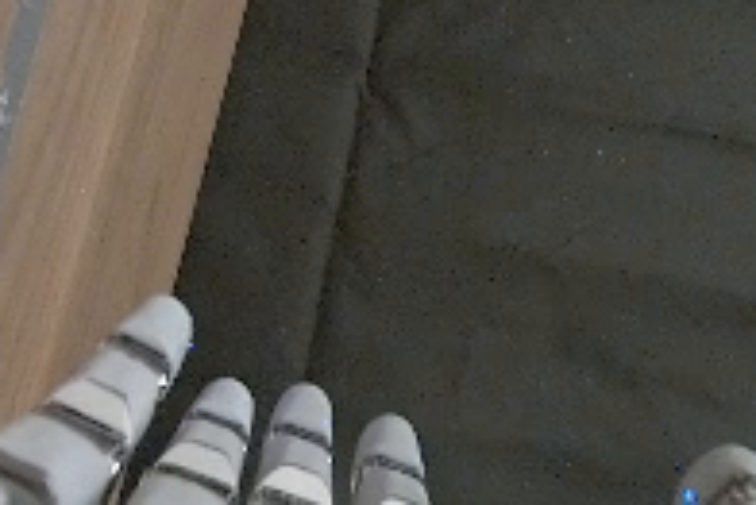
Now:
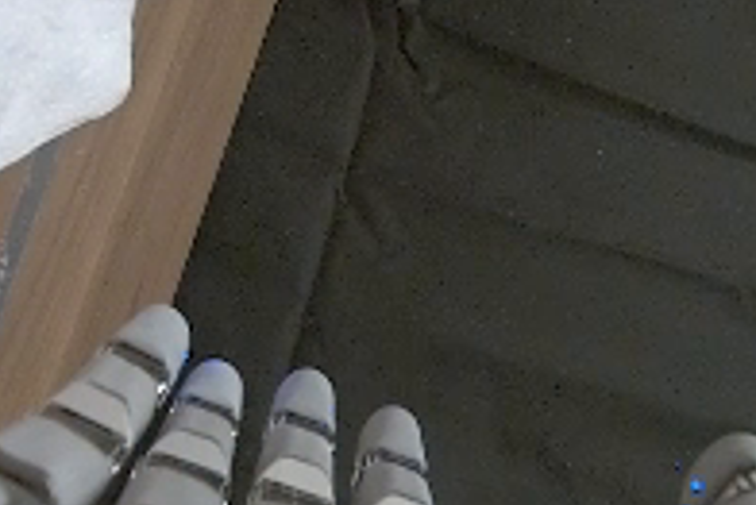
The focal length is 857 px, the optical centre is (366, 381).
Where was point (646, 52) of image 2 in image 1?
out of view
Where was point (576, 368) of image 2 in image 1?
[635, 261]
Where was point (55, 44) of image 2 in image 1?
out of view
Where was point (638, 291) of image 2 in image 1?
[696, 170]
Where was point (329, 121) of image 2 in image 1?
[345, 14]
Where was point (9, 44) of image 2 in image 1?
out of view
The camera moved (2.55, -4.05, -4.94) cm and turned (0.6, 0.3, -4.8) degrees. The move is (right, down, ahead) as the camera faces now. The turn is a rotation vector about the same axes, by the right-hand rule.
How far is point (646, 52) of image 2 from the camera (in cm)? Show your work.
Same point in image 1: out of view, so can't triangulate
Estimated depth ≈ 57.8 cm
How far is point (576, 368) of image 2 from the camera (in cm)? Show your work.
Same point in image 1: (635, 261)
Lens distortion: small, but non-square pixels can throw off triangulation
Estimated depth ≈ 57.1 cm
